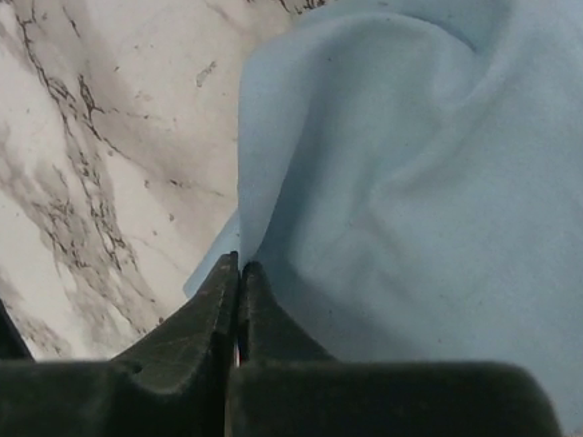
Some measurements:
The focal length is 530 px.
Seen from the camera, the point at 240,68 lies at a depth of six inches.
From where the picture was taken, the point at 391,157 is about five inches away.
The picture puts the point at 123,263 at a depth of seven inches.
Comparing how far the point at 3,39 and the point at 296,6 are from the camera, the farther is the point at 3,39.
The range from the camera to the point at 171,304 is seven inches.
